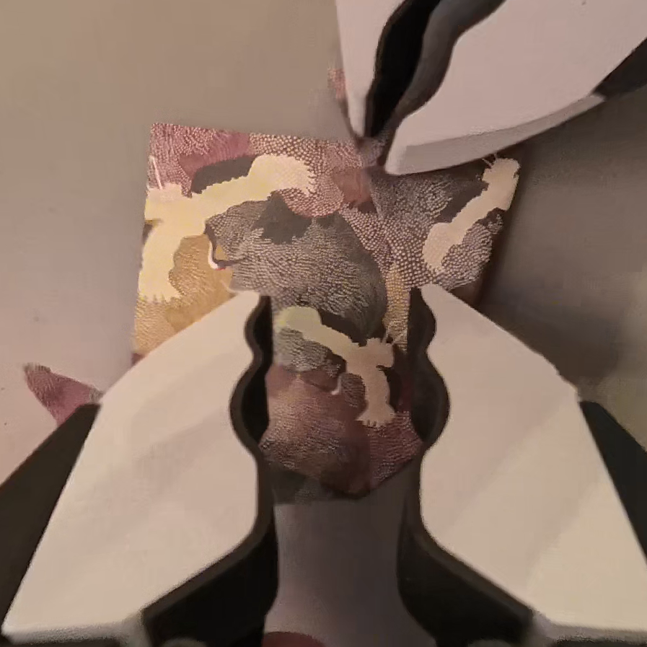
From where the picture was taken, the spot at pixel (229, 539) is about 7.0 centimetres away.
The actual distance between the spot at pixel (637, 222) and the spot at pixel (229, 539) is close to 12.1 centimetres.
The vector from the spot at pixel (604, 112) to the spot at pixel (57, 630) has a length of 14.9 centimetres.
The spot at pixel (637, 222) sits 13.7 centimetres from the camera.
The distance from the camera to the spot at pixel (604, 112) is 14.0 centimetres.
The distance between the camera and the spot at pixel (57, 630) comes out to 6.1 centimetres.
